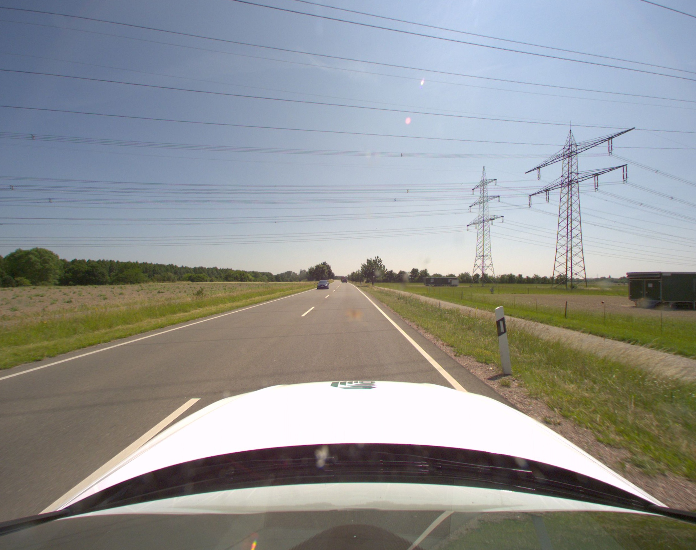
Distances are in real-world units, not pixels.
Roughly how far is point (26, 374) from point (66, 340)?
330 centimetres

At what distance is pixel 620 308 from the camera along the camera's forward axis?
2545 cm

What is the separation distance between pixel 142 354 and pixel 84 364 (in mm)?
879

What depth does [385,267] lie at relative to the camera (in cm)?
5888

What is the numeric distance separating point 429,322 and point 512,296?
3620 centimetres

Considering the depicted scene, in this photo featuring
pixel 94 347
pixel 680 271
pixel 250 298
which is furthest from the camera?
pixel 680 271

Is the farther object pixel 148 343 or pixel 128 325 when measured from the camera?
pixel 128 325

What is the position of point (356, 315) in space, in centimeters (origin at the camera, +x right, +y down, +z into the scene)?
(34, 167, 1125)

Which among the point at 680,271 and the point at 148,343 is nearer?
the point at 148,343

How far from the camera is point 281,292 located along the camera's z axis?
105 ft

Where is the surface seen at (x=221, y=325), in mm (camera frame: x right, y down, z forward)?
(-4350, 1706, 9383)

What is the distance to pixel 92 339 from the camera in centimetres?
733

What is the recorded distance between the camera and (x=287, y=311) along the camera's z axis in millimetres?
13612

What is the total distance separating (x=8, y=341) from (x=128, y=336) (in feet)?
7.33

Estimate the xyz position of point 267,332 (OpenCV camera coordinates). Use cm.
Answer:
(-234, 166, 793)

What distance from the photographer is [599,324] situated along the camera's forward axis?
14.7 meters

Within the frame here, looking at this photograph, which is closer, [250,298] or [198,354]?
[198,354]

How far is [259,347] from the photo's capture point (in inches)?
246

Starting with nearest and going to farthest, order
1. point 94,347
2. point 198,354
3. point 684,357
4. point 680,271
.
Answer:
point 198,354, point 94,347, point 684,357, point 680,271

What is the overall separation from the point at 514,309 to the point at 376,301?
1199 centimetres

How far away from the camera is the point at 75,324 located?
8.38 metres

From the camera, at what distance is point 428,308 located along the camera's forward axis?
15.3m

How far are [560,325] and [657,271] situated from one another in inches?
832
